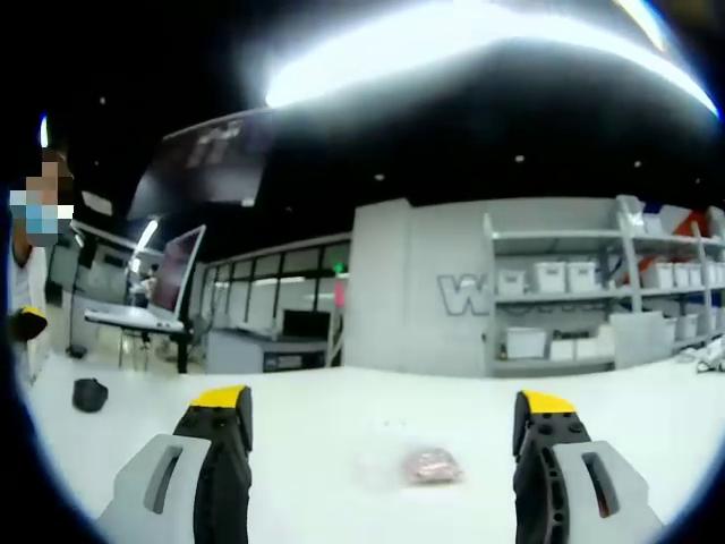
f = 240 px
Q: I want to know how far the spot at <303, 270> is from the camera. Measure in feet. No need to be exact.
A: 14 feet.
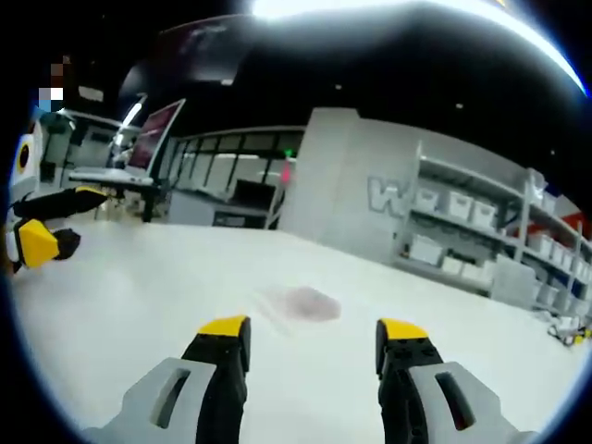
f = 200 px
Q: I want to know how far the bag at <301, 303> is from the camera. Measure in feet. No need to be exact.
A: 1 foot.
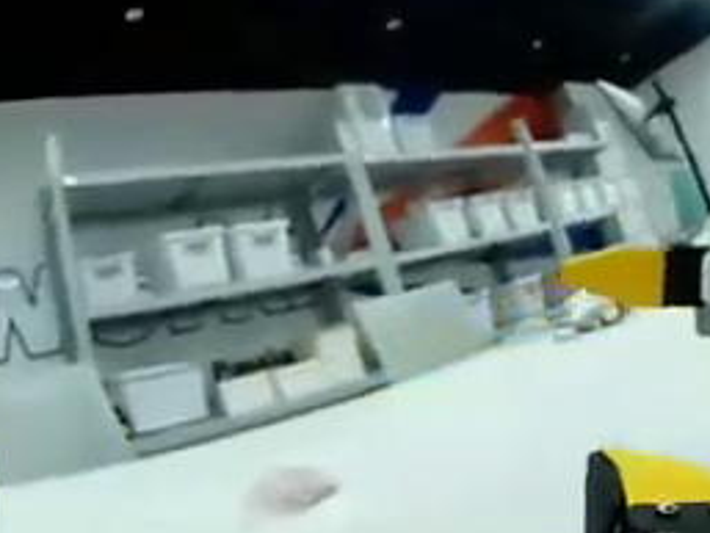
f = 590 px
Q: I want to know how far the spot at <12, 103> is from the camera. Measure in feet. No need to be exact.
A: 9 feet.
